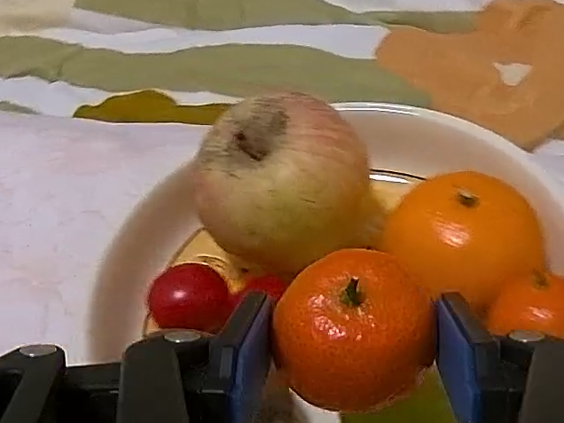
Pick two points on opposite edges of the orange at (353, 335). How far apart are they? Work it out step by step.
Physical size ≈ 3.4 cm
Endpoints: (353, 248), (353, 411)
Size in pixels = 411 - 248 = 163 px
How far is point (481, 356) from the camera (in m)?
0.10
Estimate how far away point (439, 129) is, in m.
0.29
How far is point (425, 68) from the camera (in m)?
0.66
